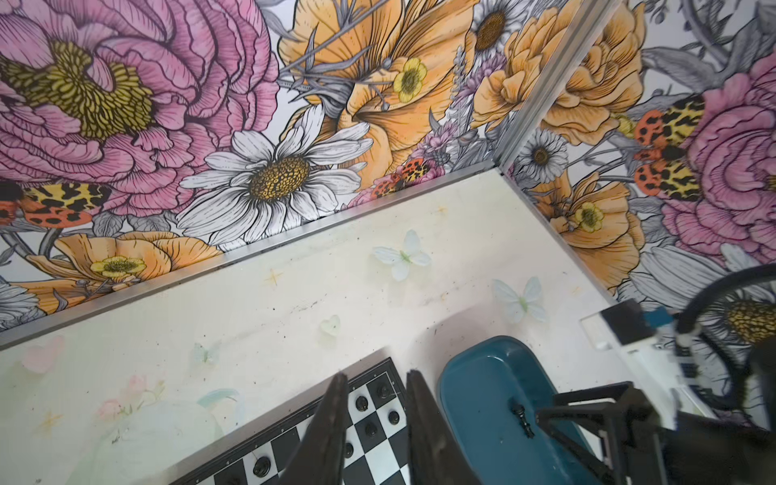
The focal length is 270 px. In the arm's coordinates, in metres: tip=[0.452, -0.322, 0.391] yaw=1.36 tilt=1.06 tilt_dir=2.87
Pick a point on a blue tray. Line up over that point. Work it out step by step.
Blue tray: pixel (494, 372)
Going straight down, the gripper lands at: (350, 421)
Error right in the picture: about 0.237 m
Error up in the picture: about 0.061 m
Picture right, in the arm's axes = (cos(yaw), sin(yaw)) = (cos(1.36), sin(1.36)) = (0.209, 0.978)
Picture up, in the arm's axes = (-sin(yaw), cos(yaw)) = (-0.978, 0.209)
Move = error right * picture right + error up * picture up = 0.237 * (0.209, 0.978) + 0.061 * (-0.978, 0.209) = (-0.010, 0.245) m
Goal = tip + move = (0.452, -0.322) + (-0.010, 0.245) = (0.442, -0.077) m
Length of the move = sqrt((-0.010)^2 + 0.245^2) = 0.245 m
Lined up already (within 0.02 m)? 0.245 >= 0.02, so no
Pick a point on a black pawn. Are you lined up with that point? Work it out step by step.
Black pawn: pixel (262, 465)
Going straight down, the gripper lands at: (350, 421)
Error right in the picture: about -0.111 m
Error up in the picture: about -0.044 m
Picture right, in the arm's axes = (cos(yaw), sin(yaw)) = (cos(1.36), sin(1.36)) = (0.209, 0.978)
Picture up, in the arm's axes = (-sin(yaw), cos(yaw)) = (-0.978, 0.209)
Move = error right * picture right + error up * picture up = -0.111 * (0.209, 0.978) + (-0.044) * (-0.978, 0.209) = (0.020, -0.118) m
Goal = tip + move = (0.452, -0.322) + (0.020, -0.118) = (0.472, -0.440) m
Length of the move = sqrt(0.020^2 + (-0.118)^2) = 0.120 m
Lined up (within 0.02 m)? 0.120 >= 0.02, so no
